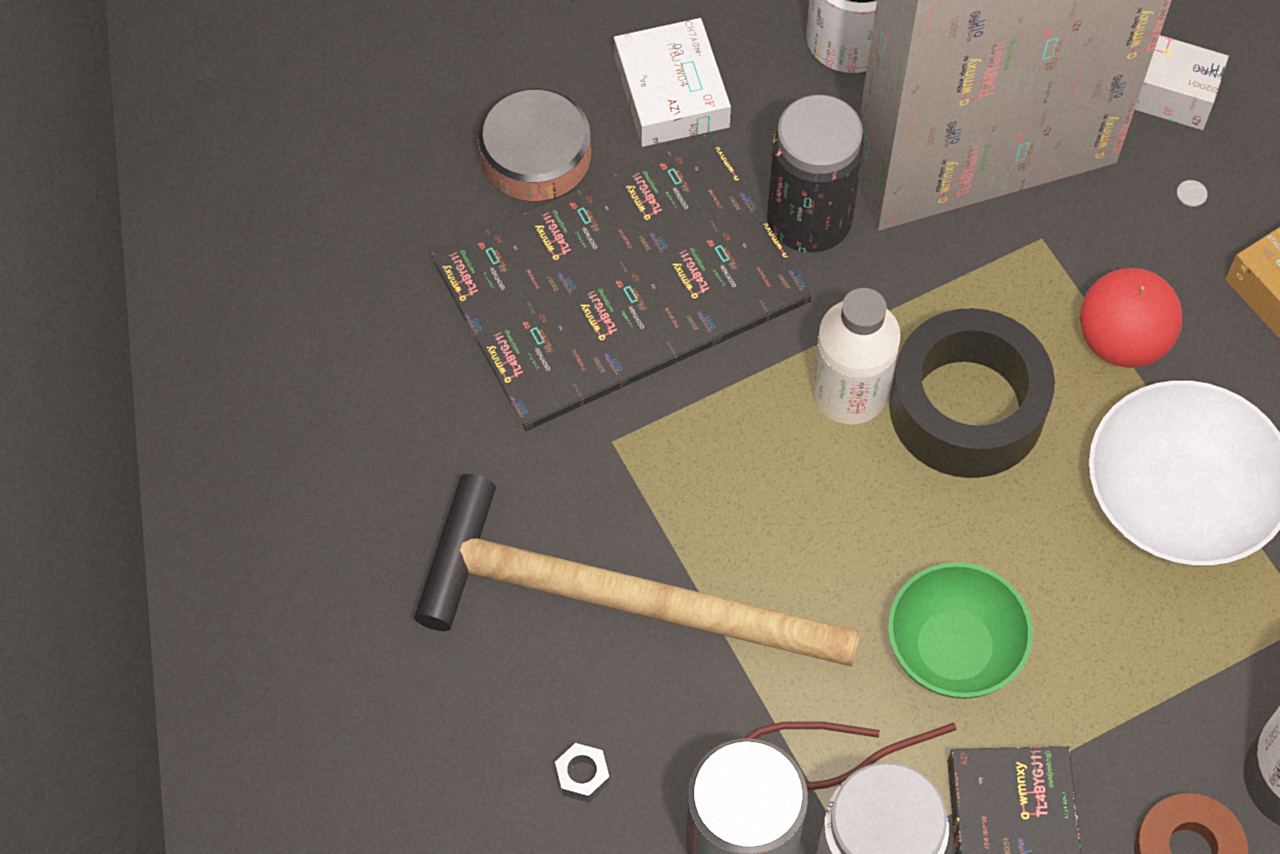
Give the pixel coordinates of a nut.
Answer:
[582,757]

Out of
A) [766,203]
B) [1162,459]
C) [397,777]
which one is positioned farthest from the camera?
[766,203]

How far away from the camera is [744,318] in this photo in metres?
1.653

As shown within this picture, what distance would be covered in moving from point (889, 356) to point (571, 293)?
0.835 ft

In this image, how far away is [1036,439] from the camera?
5.265 ft

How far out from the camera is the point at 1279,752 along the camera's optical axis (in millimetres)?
1426

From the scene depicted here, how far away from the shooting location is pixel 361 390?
64.56 inches

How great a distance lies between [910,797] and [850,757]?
148mm

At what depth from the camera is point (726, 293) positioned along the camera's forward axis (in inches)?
65.47

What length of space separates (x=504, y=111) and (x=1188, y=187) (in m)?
0.525

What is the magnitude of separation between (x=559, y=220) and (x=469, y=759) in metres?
0.423

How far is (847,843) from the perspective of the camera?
4.442ft

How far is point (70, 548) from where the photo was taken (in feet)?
4.310

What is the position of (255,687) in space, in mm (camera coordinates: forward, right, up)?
(1538, -263, -178)

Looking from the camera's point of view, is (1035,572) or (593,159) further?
(593,159)

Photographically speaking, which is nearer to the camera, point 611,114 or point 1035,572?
point 1035,572

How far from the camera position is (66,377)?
1.382 metres

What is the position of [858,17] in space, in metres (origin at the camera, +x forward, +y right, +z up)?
(1.693, 0.165, 0.309)
